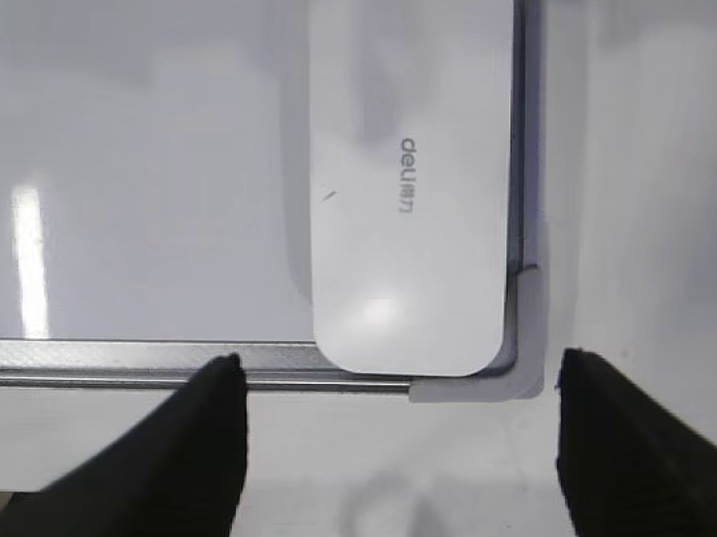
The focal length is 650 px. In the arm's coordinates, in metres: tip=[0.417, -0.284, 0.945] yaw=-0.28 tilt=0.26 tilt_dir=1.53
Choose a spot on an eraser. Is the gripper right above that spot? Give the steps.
Eraser: pixel (411, 175)
Spot straight below the gripper: (411, 291)
Offset right in the picture ≈ 0.000 m
Offset up in the picture ≈ 0.036 m
Picture right, in the arm's axes = (cos(yaw), sin(yaw)) = (cos(-0.28), sin(-0.28)) = (0.961, -0.276)
Picture up, in the arm's axes = (-sin(yaw), cos(yaw)) = (0.276, 0.961)
Move = offset right × picture right + offset up × picture up = 0.000 × (0.961, -0.276) + 0.036 × (0.276, 0.961) = (0.010, 0.035) m
Target = tip + move = (0.417, -0.284) + (0.010, 0.035) = (0.427, -0.249) m
Distance to move = √(0.010² + 0.035²) = 0.036 m
Lined up (within 0.02 m)? 0.036 ≥ 0.02, so no
